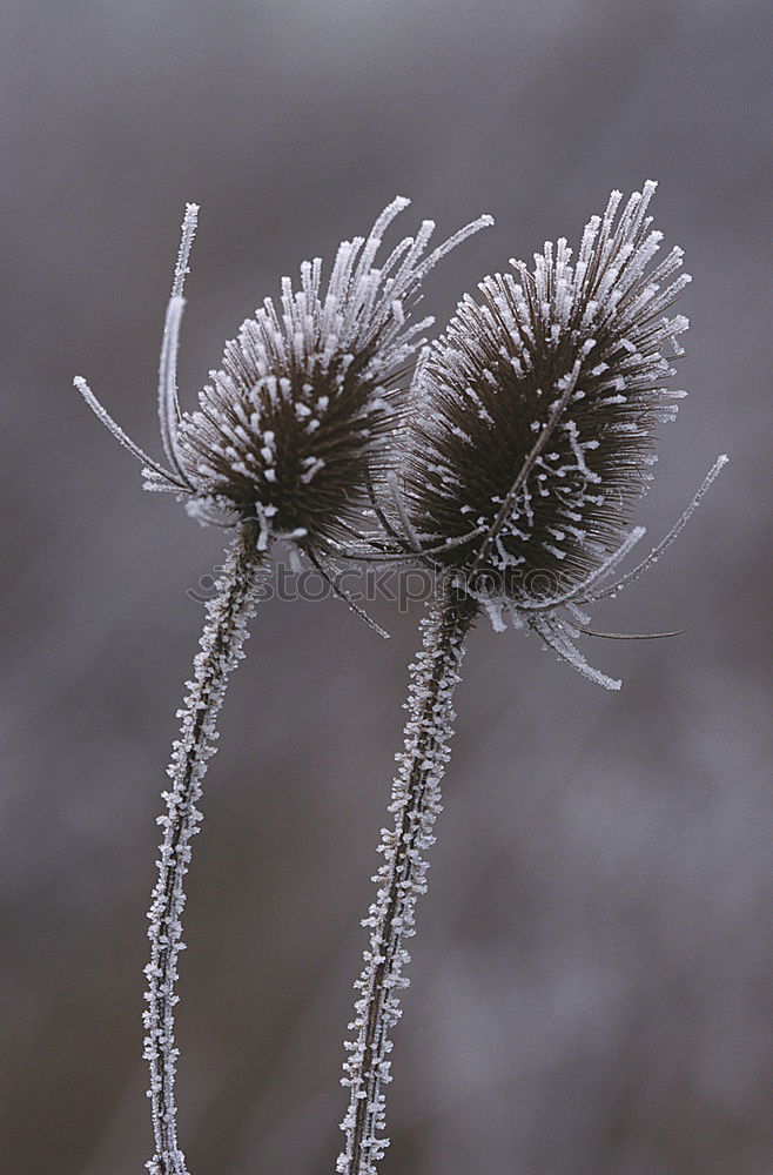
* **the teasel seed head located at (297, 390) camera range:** 226 millimetres
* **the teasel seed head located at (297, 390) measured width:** 45 millimetres
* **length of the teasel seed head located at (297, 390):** 68 millimetres
